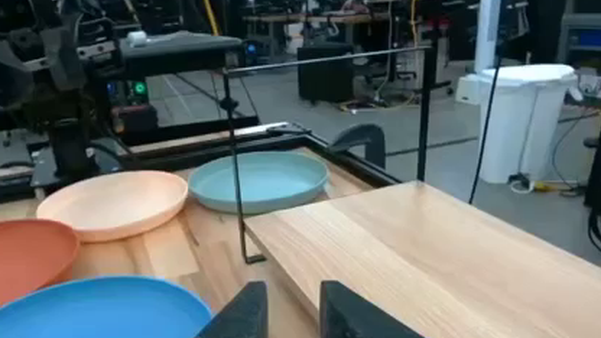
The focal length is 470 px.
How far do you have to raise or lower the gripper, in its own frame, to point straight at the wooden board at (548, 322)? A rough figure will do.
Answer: Shift 11cm down.
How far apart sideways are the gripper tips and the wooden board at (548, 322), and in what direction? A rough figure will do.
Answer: Roughly 17cm right for the wooden board at (548, 322).
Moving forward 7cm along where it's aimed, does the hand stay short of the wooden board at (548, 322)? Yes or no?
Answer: yes
